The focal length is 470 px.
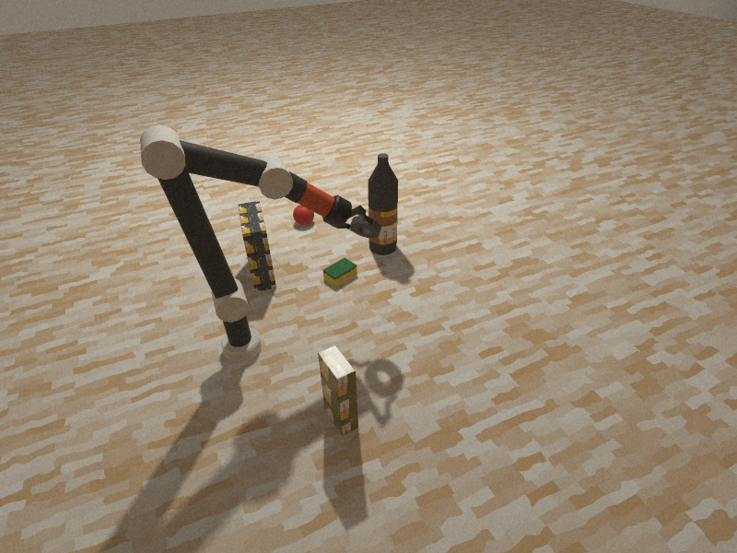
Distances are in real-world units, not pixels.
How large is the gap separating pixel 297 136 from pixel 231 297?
4.604ft

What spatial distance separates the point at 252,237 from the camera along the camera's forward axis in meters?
1.247

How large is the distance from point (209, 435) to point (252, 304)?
41.0cm

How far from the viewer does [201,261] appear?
0.975 metres

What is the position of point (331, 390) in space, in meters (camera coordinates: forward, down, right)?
(0.935, 0.224, -0.073)

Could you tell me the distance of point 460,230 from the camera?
158.6 cm

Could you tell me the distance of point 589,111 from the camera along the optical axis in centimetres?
243.5

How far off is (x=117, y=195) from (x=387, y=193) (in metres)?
1.122

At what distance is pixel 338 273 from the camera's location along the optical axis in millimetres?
1360

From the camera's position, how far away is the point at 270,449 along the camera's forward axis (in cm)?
96.5

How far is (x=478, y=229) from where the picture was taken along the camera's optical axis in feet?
5.212

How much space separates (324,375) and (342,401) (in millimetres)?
62

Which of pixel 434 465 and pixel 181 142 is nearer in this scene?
pixel 181 142

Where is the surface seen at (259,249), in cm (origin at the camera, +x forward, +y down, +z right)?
(127.4, -7.3, -29.3)

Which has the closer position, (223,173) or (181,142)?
(181,142)

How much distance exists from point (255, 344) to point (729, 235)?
1.521 meters

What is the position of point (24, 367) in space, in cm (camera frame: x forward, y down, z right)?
(114.9, 22.0, -83.3)

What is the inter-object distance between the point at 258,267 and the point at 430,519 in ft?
2.526

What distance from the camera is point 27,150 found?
2.176m

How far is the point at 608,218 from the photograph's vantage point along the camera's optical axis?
1.628 meters
